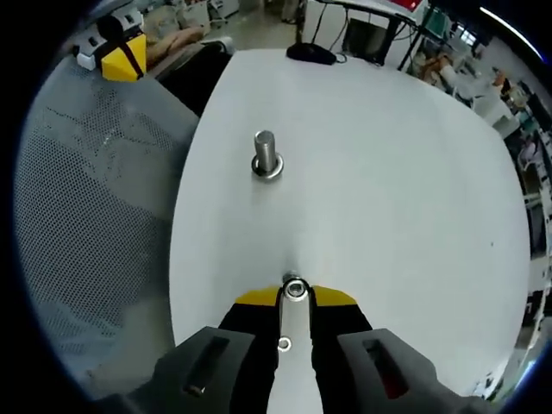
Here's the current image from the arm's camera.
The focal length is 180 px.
* **distant one of the bigger stud at (265, 155), the white table at (388, 190):** The white table
* **deeper of the washer at (297, 290) and pixel (132, 240):** Pixel (132, 240)
* **lens-to-pixel (413, 177) distance:** 23 cm
* **camera distance difference pixel (276, 113) vs pixel (263, 179):** 3 cm
* **estimated depth of pixel (234, 199):** 21 cm
